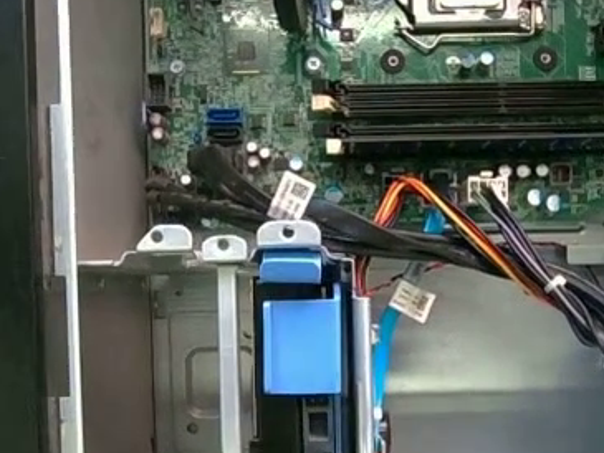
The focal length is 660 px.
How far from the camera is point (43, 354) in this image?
0.169 m

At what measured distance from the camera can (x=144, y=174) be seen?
322 mm

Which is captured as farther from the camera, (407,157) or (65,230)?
(407,157)

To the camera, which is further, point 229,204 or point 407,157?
point 407,157

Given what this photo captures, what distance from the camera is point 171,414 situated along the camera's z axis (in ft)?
1.081

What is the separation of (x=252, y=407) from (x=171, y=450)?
0.544 feet

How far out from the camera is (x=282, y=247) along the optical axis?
0.594 ft

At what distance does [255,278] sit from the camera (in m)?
0.186

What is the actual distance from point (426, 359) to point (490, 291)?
0.048 metres

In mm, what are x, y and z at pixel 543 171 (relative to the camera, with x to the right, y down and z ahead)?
(115, -26, 308)

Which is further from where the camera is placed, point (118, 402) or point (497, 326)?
point (497, 326)

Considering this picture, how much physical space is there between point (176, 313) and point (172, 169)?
0.072 meters

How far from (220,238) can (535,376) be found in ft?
0.707

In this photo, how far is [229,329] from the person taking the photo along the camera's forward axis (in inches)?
7.23

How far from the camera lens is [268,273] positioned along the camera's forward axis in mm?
176

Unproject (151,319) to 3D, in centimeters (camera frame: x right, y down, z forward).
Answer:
(-7.6, 4.7, 33.2)

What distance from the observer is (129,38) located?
0.310m

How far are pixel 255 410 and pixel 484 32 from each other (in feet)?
0.748

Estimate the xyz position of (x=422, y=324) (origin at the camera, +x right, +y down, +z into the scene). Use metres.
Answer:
(0.062, 0.051, 0.331)

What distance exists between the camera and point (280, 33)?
0.331m

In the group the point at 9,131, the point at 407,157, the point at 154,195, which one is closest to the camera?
the point at 9,131

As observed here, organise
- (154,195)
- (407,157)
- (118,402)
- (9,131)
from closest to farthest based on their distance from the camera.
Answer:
(9,131), (118,402), (154,195), (407,157)

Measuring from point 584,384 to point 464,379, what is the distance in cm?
6.3
